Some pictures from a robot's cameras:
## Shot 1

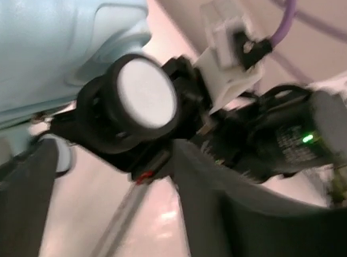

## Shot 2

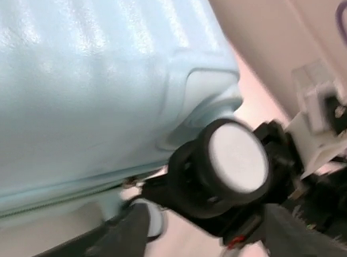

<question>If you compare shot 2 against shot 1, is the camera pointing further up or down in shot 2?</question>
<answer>Up</answer>
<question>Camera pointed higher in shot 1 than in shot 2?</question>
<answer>No</answer>
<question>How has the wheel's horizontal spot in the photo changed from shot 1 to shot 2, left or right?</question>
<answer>Right</answer>
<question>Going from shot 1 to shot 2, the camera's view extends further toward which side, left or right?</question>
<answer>Left</answer>
